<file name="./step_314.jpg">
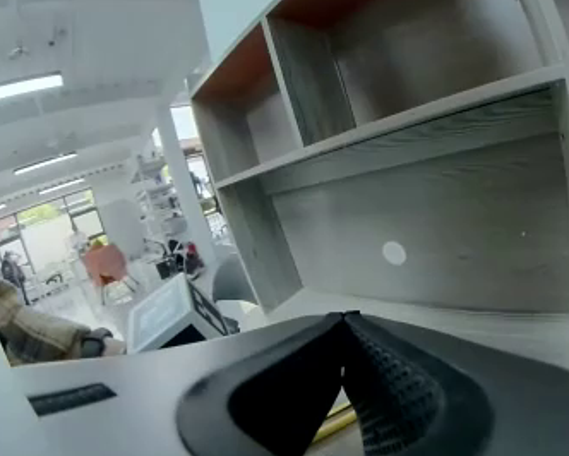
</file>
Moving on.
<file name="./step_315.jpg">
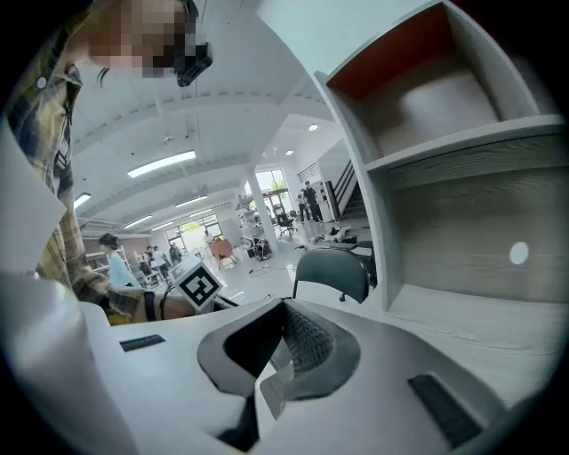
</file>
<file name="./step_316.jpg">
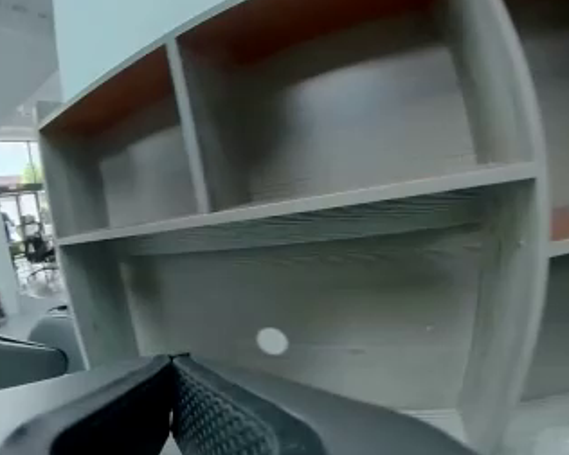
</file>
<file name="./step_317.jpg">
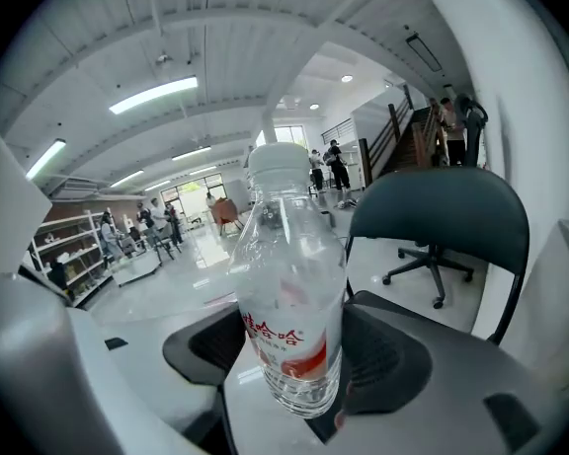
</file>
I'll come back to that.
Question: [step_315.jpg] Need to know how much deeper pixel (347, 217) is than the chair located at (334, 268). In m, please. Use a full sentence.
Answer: Seen from the camera, pixel (347, 217) lies further off than the chair located at (334, 268) by about 3.305 m.

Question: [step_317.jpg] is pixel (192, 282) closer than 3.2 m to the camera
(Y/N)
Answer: Y.

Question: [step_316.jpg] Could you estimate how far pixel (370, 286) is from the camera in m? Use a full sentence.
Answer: The picture puts pixel (370, 286) at a depth of 0.387 m.

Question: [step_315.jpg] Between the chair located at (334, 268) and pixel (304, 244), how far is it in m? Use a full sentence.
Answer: The distance from pixel (304, 244) to the chair located at (334, 268) is 2.159 m.

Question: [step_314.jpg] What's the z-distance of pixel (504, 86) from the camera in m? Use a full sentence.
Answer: Measured from the camera, pixel (504, 86) is 0.140 m away.

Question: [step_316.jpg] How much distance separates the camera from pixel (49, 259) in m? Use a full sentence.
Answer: The camera is separated from pixel (49, 259) by 3.167 m.

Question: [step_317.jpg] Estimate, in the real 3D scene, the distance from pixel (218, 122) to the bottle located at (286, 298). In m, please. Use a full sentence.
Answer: A straight line from pixel (218, 122) to the bottle located at (286, 298) would be 4.069 m long.

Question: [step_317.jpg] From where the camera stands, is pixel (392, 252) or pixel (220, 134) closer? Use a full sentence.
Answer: In the depth comparison of pixel (392, 252) and pixel (220, 134), the closer one is pixel (392, 252).

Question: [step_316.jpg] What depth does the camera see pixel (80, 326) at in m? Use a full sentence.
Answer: Along the camera's viewing axis, pixel (80, 326) is 0.370 m out.

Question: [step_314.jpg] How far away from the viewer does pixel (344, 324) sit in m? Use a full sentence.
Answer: Relative to the camera, pixel (344, 324) sits at a depth of 0.104 m.

